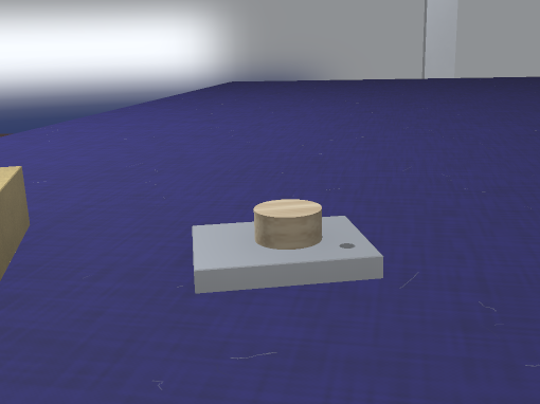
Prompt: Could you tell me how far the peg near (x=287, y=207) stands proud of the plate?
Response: 16 millimetres.

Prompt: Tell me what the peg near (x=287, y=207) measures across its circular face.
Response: 35 millimetres.

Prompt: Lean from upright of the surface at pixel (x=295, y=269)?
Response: 1 deg.

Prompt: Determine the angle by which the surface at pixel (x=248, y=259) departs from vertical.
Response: 90 deg.

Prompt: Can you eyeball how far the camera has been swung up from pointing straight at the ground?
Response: 75 deg.

